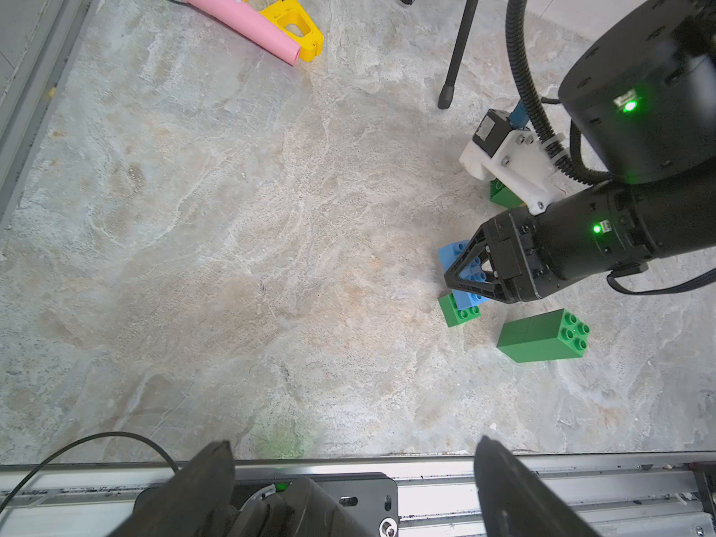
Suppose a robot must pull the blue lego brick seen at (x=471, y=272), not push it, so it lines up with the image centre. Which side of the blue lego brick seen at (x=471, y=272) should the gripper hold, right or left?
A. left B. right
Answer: A
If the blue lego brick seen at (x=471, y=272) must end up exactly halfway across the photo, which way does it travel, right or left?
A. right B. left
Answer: B
